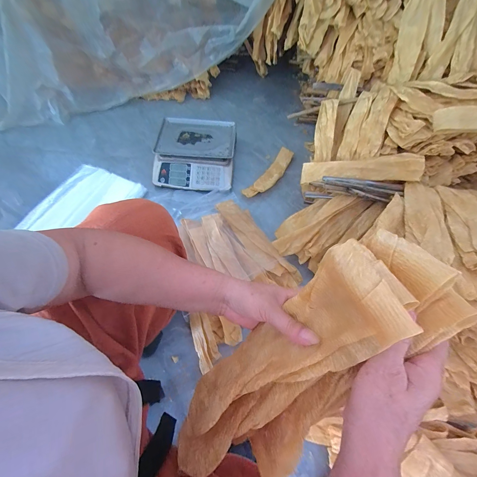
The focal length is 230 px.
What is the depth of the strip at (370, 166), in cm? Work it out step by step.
Endpoints: (302, 170), (425, 167)
True span ≈ 40.8 cm
Span in the image = √((425 − 302)² + (170 − 167)²) = 123 px
Distance from the camera = focal length × true span / span in the image = 230 × 40.8 / 123 = 76.3 cm
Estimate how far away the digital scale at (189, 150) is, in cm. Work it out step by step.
Endpoints: (153, 152), (234, 152)
True span ≈ 36.6 cm
Span in the image = 234 − 153 = 81 px
Distance from the camera = focal length × true span / span in the image = 230 × 36.6 / 81 = 103.9 cm
